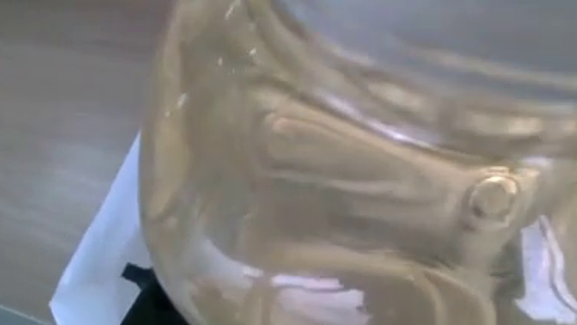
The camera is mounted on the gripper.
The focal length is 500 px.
1. Can you tell how far the point at (35,95) is from the camera?
Approximately 0.586 m
2. The point at (96,189) is how far from the camera?
Approximately 0.503 m
3. Of the point at (84,69) and the point at (34,249), which has the smaller depth?
The point at (34,249)
4. What's the camera's distance to the point at (37,206)?
Approximately 0.515 m
5. Say how far the point at (34,249) is from the point at (37,206).
Approximately 0.046 m
6. Roughly how far is the point at (84,69) from the point at (22,144) in the actual scene?
Approximately 0.104 m
